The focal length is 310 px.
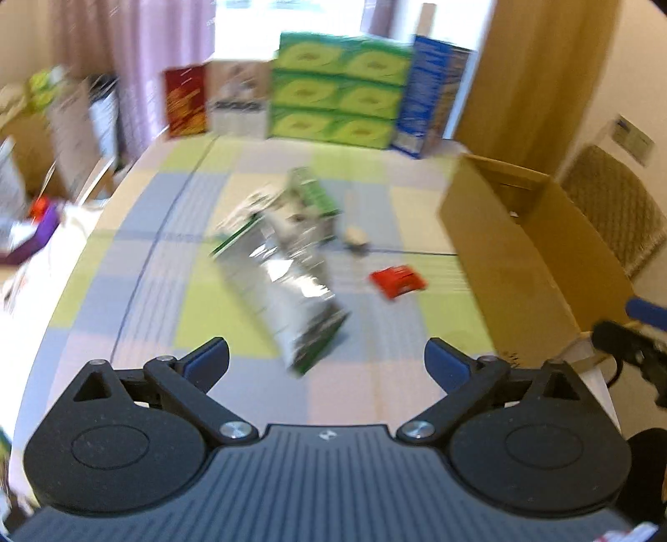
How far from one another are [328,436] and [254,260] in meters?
0.287

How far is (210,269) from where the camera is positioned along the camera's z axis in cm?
38.2

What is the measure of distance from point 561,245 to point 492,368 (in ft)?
1.703

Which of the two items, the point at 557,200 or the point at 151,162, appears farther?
the point at 151,162

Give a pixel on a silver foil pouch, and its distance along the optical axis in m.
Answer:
(288, 284), 0.311 m

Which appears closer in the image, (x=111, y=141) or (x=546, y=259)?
(x=546, y=259)

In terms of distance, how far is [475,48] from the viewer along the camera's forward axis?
596 mm

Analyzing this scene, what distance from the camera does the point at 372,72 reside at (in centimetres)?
52.1

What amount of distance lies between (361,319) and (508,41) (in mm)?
804

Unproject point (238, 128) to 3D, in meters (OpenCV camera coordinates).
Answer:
(-0.190, -0.293, 0.601)

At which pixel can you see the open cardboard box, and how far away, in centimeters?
(530, 254), 29.2 centimeters

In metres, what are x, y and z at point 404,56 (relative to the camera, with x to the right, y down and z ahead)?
(0.149, -0.405, 0.491)

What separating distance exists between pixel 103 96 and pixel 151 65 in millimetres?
303

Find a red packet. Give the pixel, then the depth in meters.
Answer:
(397, 282), 0.383 meters

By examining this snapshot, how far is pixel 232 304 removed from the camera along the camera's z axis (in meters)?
0.353

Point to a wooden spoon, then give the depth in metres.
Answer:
(354, 237), 0.437 metres

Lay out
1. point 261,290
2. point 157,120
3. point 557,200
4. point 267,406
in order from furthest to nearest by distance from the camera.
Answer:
point 157,120
point 557,200
point 261,290
point 267,406

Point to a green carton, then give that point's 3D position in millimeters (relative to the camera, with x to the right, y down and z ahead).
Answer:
(310,198), at (-23, -92, 416)

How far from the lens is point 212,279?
37.3 cm

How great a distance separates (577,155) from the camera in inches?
28.53

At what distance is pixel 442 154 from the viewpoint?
71.1 cm

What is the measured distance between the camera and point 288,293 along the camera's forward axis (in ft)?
1.013
